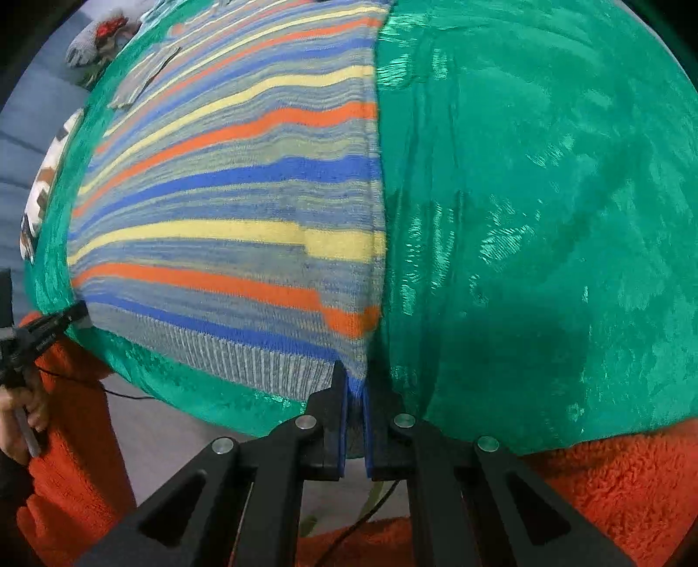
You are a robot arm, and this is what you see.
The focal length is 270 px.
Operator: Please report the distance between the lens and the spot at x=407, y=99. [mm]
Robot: 91 millimetres
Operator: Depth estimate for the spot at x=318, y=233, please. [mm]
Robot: 98 millimetres
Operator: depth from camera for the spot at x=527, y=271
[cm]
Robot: 8.1 centimetres
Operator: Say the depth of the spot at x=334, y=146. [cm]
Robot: 9.6 centimetres
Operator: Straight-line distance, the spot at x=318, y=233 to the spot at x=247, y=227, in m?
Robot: 0.037 metres
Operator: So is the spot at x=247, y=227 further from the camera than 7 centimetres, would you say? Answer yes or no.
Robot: Yes
